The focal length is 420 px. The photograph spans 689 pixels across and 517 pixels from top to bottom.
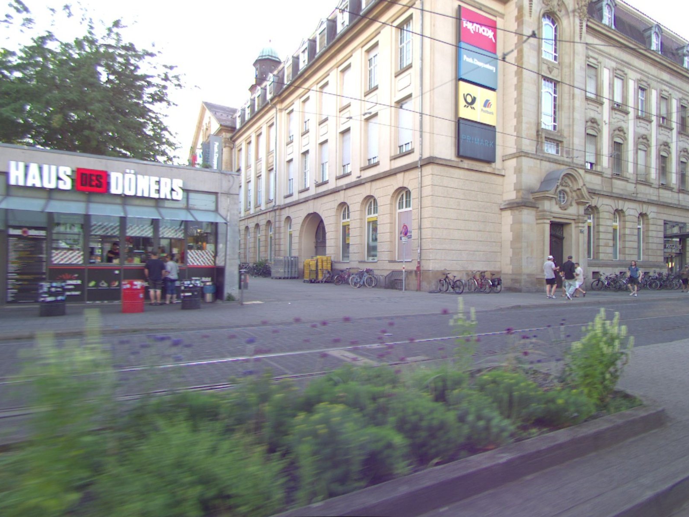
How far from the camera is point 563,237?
26382 millimetres

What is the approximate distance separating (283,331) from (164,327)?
8.47ft

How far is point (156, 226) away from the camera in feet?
48.6

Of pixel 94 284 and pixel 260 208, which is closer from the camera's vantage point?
pixel 94 284

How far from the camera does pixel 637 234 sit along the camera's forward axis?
3300cm

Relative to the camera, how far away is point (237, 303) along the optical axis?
1344cm

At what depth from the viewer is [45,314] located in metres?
10.5

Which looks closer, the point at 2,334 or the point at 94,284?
the point at 2,334

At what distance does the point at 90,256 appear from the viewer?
557 inches

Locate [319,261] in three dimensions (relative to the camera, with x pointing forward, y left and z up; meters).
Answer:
(30.15, 1.80, -0.19)

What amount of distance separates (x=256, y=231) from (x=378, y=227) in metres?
23.9

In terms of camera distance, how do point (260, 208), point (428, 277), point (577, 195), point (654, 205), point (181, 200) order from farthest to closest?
point (260, 208)
point (654, 205)
point (577, 195)
point (428, 277)
point (181, 200)

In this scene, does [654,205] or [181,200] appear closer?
[181,200]

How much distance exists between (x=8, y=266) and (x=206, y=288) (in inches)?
226

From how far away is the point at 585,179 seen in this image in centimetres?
2849

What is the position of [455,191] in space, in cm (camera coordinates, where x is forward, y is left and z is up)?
(2350, -614, 355)

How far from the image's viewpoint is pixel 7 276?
12723 millimetres

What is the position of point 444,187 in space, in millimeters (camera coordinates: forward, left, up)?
(23105, -5447, 3716)

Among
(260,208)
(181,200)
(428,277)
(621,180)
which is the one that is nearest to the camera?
(181,200)

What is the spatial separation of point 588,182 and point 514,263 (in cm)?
959

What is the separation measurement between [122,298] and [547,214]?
22.6 meters

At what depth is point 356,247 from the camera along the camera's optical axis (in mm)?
28688

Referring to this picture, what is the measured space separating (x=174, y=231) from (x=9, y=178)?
15.9ft
